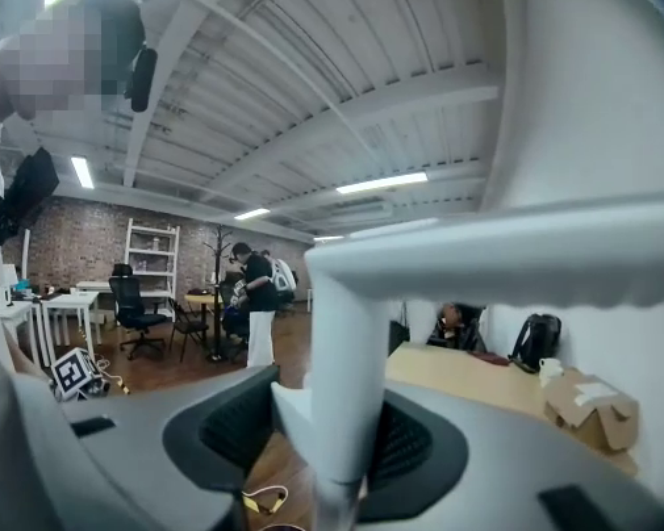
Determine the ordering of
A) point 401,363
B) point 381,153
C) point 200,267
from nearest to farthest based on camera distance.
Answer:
point 401,363, point 381,153, point 200,267

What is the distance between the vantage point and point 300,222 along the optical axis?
5.234 m

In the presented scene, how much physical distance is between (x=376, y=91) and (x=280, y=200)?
3.626 meters

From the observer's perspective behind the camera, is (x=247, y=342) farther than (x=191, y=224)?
No

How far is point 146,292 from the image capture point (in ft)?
10.018

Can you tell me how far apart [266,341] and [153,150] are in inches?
132.32

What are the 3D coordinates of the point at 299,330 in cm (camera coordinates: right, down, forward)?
(-67.2, 135.3, 393.9)

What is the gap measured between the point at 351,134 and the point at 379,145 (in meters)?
0.447

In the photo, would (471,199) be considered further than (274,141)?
Yes

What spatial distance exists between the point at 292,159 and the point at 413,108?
6.808 ft

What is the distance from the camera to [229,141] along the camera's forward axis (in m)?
2.362

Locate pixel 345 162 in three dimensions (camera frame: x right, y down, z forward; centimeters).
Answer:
(23.4, -170.8, 307.1)

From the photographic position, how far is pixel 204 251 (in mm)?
4391

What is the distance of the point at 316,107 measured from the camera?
6.209ft

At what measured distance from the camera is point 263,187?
13.049ft

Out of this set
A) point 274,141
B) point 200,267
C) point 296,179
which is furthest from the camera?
point 200,267

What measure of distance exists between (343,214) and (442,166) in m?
2.532

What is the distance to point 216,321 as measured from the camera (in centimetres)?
234.9

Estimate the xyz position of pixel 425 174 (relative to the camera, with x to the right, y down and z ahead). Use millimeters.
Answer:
(1120, -1083, 2145)

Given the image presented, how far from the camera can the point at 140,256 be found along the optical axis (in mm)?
2975

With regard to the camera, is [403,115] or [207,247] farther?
[207,247]

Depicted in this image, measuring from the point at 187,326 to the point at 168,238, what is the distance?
8.803 feet

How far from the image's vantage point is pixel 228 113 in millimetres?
1834
